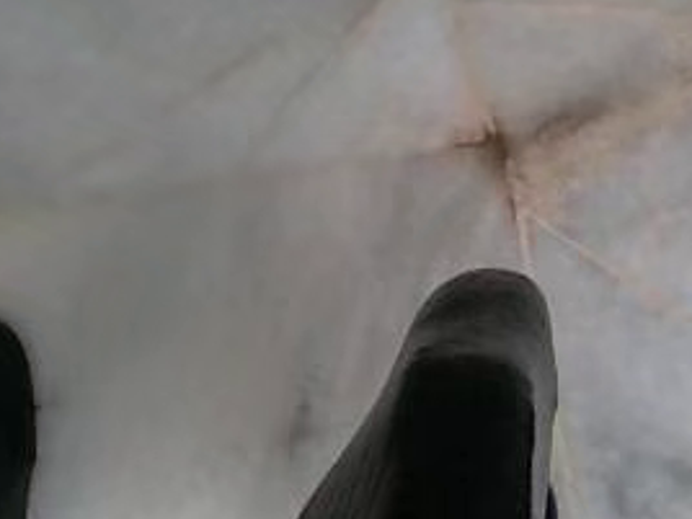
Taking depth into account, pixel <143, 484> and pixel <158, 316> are 107 millimetres apart.
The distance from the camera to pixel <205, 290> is 699 millimetres.
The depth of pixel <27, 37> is 737 millimetres.
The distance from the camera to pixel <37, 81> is 732 millimetres.
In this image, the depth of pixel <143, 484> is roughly 693 millimetres.
